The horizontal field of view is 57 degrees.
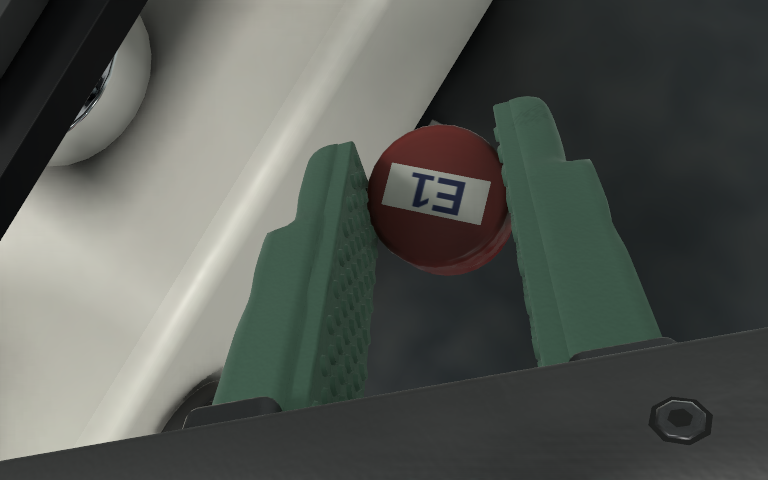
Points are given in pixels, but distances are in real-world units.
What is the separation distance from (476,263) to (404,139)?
0.03 meters

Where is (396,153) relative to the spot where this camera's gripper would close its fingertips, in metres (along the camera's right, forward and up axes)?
(-0.008, -0.004, 0.001)

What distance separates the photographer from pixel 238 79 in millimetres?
289

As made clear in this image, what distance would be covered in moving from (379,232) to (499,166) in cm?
2.8

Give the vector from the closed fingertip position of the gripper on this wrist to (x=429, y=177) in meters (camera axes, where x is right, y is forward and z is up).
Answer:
(-0.001, -0.007, -0.004)

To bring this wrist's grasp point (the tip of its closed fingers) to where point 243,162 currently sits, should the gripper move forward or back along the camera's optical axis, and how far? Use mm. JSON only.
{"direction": "forward", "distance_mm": 131}

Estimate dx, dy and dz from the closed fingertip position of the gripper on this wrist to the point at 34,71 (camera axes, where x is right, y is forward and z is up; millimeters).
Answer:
(-100, 30, 27)

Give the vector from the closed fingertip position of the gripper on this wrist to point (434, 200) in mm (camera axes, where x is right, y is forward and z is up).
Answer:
(0, -8, -9)

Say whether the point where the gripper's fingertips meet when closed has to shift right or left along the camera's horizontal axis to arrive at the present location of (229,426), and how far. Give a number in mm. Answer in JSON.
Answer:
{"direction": "left", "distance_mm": 26}

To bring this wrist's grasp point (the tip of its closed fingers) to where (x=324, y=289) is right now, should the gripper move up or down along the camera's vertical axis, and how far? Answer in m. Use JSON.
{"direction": "down", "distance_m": 0.024}

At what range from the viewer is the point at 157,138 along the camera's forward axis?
0.29m

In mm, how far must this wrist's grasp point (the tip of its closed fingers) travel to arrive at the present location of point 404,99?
214

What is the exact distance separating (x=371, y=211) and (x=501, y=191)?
2.7cm

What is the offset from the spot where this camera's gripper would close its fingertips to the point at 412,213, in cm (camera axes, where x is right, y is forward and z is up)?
(-0.5, -0.7, -1.1)

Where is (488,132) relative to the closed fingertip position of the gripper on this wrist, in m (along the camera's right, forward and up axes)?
(0.049, 0.254, 0.045)

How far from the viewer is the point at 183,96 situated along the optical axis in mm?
294

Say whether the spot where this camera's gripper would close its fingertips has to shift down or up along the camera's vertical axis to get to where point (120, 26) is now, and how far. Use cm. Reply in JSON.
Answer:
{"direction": "up", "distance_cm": 4.0}

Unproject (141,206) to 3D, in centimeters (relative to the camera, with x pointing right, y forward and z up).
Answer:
(-10.0, 29.1, 1.4)

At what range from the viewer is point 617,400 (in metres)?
0.06

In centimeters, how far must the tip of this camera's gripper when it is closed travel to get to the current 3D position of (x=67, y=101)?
10.1
